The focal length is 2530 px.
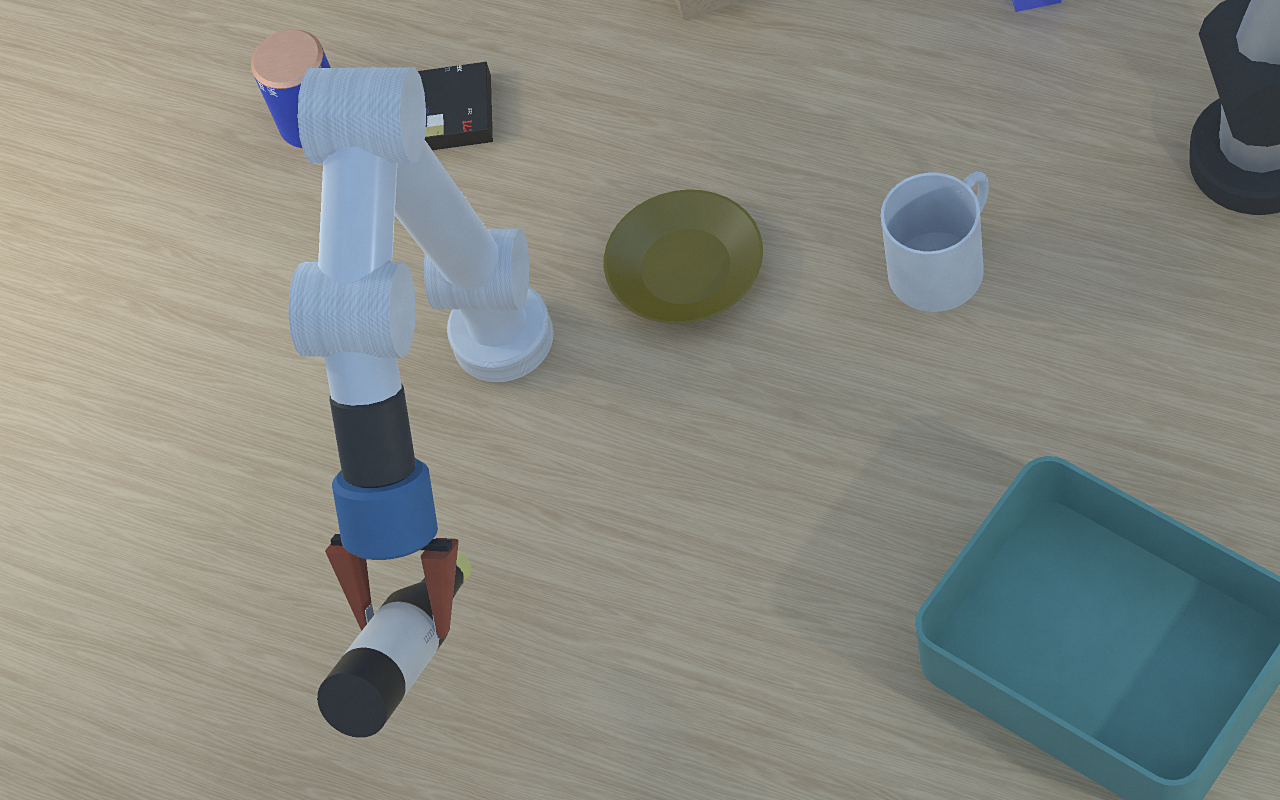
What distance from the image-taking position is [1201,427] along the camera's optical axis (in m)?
2.278

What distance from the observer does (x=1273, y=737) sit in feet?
6.955

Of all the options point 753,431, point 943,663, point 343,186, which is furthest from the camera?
point 753,431

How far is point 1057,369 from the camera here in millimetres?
2331

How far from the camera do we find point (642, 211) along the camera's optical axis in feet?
8.097

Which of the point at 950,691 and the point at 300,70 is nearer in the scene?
the point at 950,691

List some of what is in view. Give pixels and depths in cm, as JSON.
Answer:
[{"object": "mug", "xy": [934, 239], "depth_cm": 241.9}, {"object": "plate", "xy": [683, 256], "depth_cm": 245.3}]

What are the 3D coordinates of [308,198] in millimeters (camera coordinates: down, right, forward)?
(-204, -336, 2563)

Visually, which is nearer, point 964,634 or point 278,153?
point 964,634

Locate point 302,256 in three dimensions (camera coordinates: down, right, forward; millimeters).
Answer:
(-143, -337, 2527)

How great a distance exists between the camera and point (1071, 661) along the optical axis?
2.179 m

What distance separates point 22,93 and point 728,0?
759 mm

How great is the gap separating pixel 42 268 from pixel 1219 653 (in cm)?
122.6

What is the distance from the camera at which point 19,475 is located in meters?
2.445

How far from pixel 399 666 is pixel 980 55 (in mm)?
915

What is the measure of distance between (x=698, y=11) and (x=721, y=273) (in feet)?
1.060

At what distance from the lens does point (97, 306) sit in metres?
2.534

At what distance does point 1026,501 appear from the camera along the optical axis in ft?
7.340
